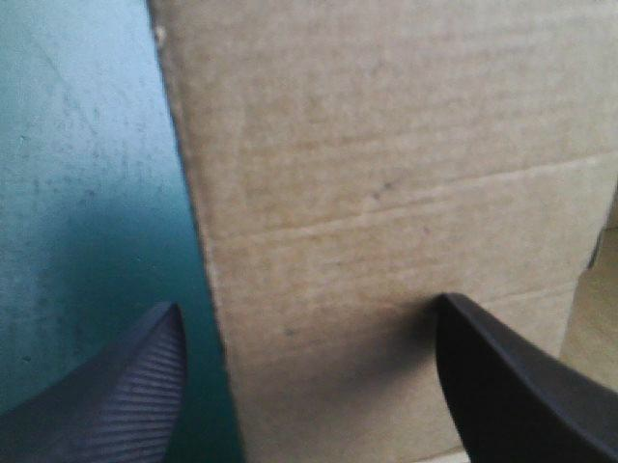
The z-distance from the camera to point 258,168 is 9.1 cm.
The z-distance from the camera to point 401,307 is 11.7 cm.
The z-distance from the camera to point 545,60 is 9.4 cm.
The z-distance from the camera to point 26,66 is 28.9 cm.
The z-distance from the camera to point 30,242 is 26.6 cm.
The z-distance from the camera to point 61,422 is 6.9 cm.
